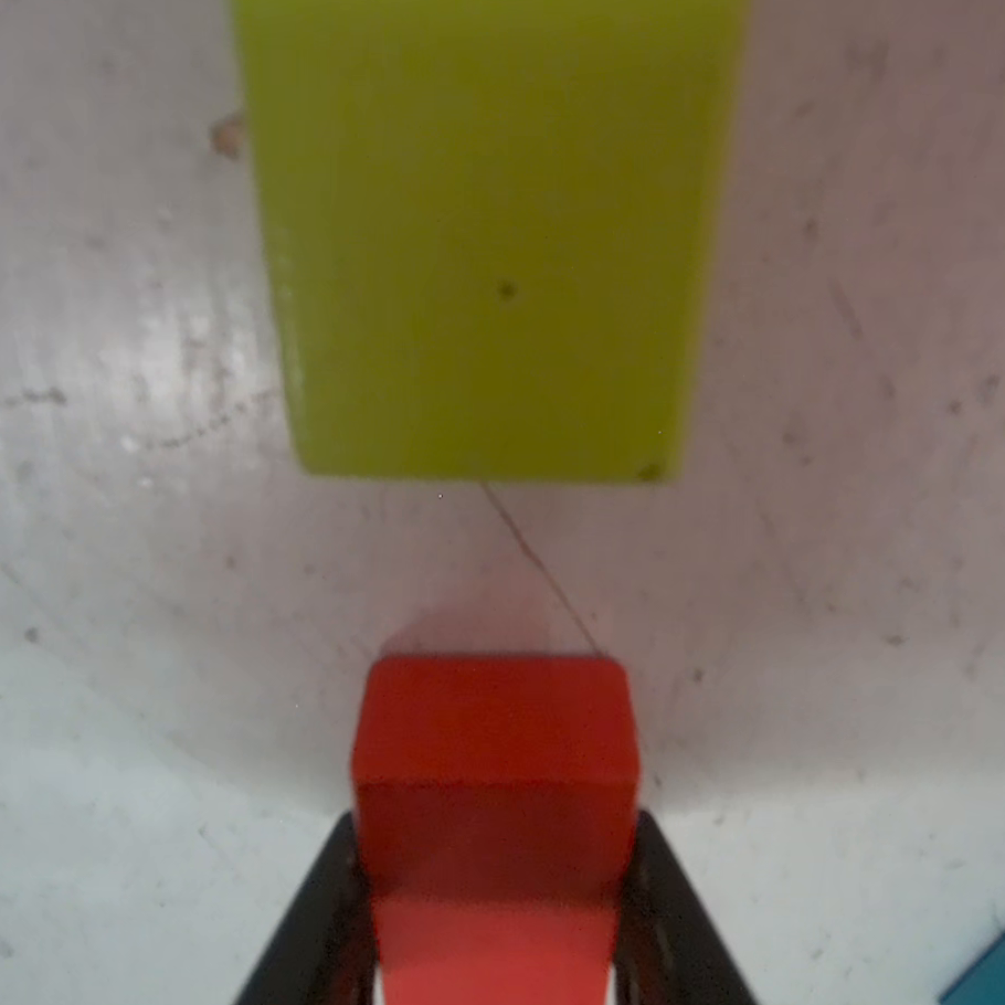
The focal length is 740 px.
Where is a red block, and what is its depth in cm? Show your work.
Location: (495, 749)
Edges: (362, 859), (628, 859)
Apparent span = 628 - 362 = 266 px
True span ≈ 2.9 cm
Depth = focal length × true span / apparent span = 740 × 2.9 / 266 = 8.1 cm
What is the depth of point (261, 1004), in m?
0.064
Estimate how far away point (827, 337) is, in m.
0.068
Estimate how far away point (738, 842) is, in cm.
10.6
